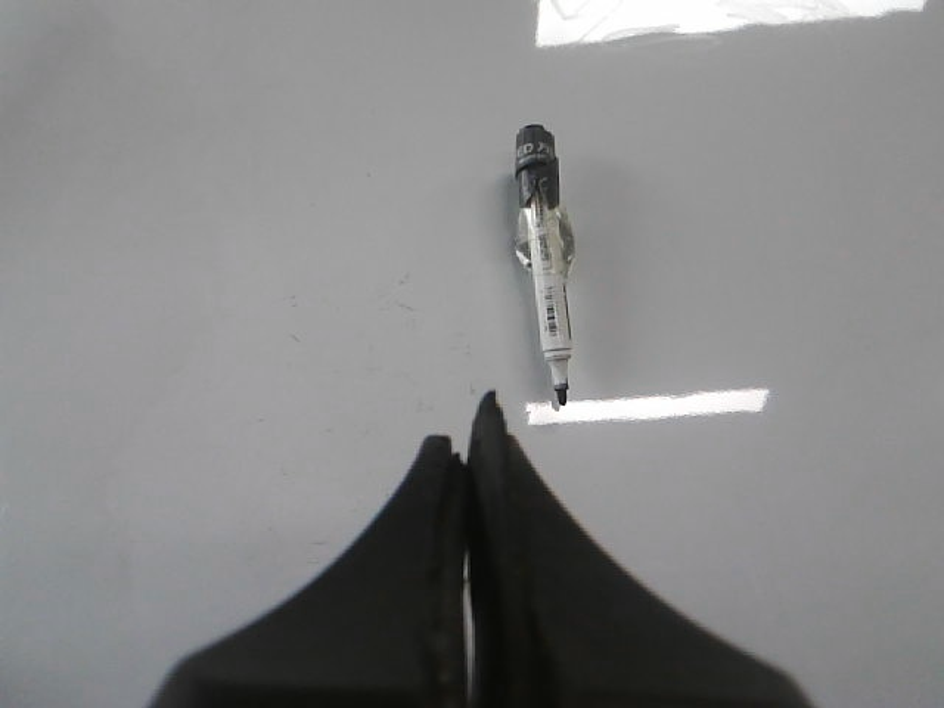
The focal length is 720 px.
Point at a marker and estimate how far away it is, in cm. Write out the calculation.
Location: (546, 236)
Edges: (544, 127), (544, 354)
Size in pixels = 354 - 127 = 227 px
True size ~ 10.6 cm
Depth = focal length * true size / size in pixels = 720 * 10.6 / 227 = 33.6 cm
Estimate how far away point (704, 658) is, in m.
0.06
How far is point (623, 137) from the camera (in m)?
0.38
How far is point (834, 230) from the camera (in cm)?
37.2
